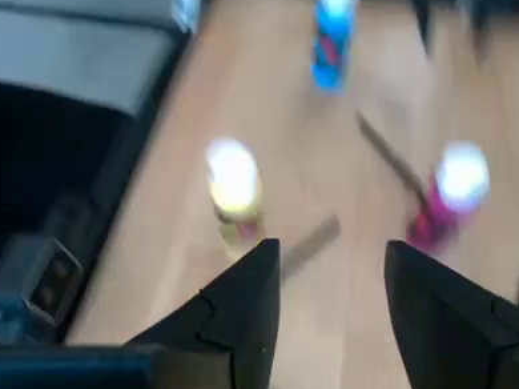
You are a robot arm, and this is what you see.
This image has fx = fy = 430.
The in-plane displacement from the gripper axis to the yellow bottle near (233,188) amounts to 4.9 cm to the left and 3.9 cm down.
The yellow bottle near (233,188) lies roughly 16.1 cm from the fingertips.
